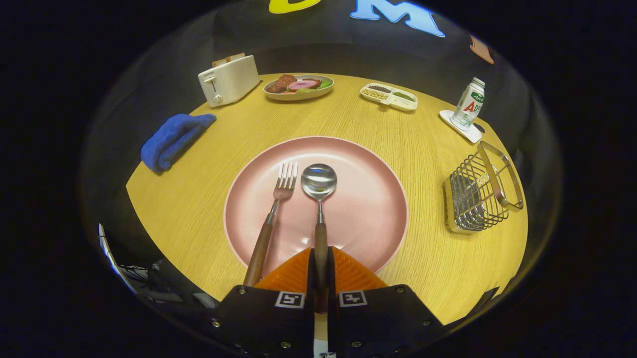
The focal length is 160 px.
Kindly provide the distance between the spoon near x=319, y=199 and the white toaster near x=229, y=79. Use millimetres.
They're about 425 millimetres apart.

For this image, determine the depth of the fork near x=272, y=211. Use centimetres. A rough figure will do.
16 centimetres or so.

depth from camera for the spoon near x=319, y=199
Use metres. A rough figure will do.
I'd estimate 0.19 metres.

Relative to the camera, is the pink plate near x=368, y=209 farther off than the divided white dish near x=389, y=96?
No.

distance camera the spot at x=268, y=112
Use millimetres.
Looks like 321 millimetres.

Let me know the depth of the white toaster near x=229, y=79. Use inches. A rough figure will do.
11 inches, roughly.

